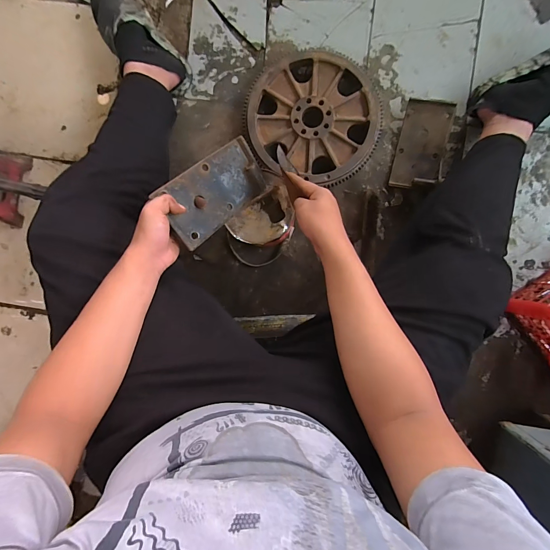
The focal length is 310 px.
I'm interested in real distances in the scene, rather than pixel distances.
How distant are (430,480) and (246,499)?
0.182 metres

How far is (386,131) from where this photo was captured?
73.2 centimetres

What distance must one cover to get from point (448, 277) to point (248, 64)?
65.5cm

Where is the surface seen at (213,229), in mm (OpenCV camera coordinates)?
(-107, -79, 540)

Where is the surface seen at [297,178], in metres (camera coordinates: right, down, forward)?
(0.037, -0.158, 0.506)

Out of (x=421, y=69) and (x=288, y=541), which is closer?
(x=288, y=541)

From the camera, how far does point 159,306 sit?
0.476 metres

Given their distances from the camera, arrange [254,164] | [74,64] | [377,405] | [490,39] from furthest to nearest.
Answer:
[74,64] > [490,39] > [254,164] > [377,405]

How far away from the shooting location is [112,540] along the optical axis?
20.6 centimetres

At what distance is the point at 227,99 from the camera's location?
0.754 metres

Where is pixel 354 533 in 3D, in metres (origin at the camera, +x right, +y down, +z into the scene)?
(0.063, 0.204, 0.245)

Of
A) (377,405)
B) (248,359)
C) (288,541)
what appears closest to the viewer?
(288,541)

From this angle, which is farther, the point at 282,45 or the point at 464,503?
the point at 282,45

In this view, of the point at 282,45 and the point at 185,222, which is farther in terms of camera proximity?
the point at 282,45

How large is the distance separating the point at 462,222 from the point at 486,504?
432 mm

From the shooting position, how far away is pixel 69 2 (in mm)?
741

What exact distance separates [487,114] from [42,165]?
1.056 m

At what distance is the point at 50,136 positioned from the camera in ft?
2.579

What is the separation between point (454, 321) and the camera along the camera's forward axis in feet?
1.490

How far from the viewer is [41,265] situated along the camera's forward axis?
1.568 feet

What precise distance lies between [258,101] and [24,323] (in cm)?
83.7

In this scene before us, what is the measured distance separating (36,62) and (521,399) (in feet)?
4.668

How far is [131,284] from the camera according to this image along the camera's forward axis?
1.443ft
